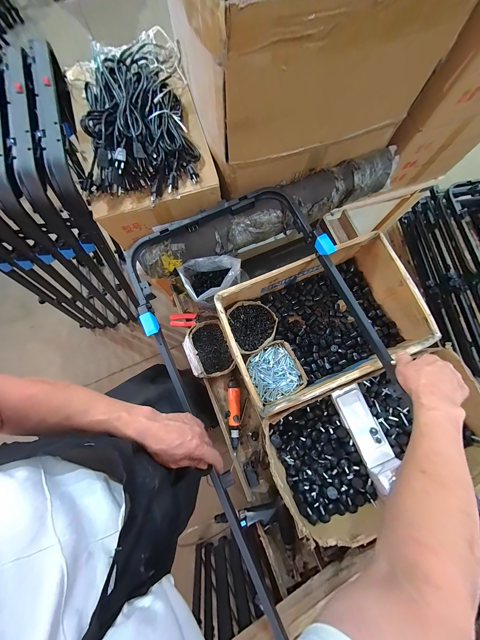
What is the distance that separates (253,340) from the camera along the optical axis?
69.8 cm

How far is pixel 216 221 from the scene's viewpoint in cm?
65.1

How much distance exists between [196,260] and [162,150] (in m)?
0.282

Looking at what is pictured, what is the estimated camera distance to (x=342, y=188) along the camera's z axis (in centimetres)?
68.9

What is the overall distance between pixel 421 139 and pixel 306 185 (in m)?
0.368

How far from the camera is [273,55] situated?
395mm

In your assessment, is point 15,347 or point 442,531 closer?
point 442,531

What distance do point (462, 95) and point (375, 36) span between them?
353 millimetres

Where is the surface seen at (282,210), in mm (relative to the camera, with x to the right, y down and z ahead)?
(123, -319, 658)

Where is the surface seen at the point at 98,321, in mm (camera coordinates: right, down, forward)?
(-872, 11, 1393)

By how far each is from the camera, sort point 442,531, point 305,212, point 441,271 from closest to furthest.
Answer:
point 442,531, point 305,212, point 441,271

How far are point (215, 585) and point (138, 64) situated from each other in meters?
1.925

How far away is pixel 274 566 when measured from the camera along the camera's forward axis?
638 millimetres

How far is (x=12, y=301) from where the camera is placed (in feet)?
4.949

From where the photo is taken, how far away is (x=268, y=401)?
0.652 m

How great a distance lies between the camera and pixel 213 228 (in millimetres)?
653

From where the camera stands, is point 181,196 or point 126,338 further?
point 126,338

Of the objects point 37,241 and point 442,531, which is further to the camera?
point 37,241

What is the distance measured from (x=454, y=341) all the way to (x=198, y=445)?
58.32 inches

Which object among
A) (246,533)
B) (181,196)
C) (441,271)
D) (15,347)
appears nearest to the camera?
(181,196)

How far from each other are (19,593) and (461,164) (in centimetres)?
180.4

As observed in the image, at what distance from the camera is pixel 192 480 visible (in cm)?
55.6

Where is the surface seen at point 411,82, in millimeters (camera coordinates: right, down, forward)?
(397, -550, 523)
